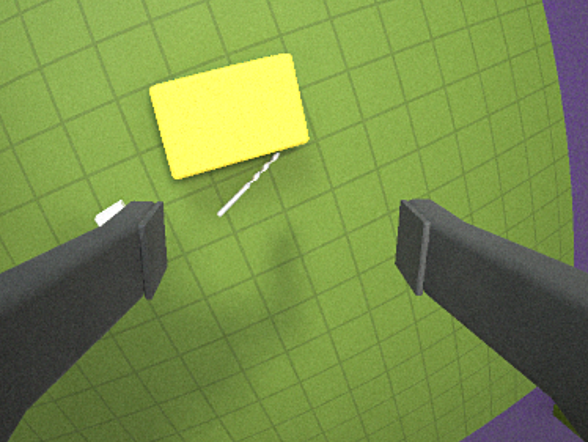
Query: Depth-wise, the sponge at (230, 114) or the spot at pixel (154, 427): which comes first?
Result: The sponge at (230, 114).
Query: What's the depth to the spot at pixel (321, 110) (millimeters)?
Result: ~307 mm.
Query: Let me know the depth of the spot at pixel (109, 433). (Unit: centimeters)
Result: ~34.1 cm.
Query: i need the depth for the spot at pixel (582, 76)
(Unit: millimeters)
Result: ~1410 mm.
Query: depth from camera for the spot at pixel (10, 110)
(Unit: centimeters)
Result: ~24.2 cm.
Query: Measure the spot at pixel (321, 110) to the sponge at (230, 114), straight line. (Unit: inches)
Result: ~3.0 in.
